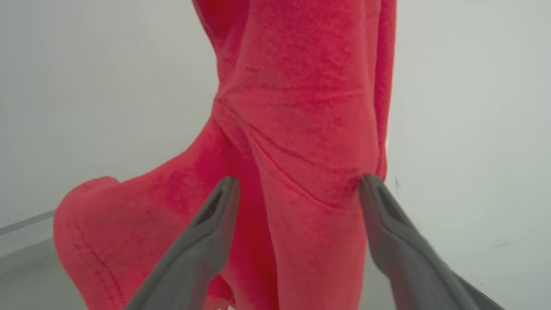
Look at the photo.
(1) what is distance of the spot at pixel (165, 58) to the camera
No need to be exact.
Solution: 66 cm.
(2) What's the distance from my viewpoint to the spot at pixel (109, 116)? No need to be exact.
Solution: Approximately 65 cm.
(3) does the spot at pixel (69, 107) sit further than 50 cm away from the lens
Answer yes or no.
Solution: Yes
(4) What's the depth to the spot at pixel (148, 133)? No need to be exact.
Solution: The depth is 69 cm.
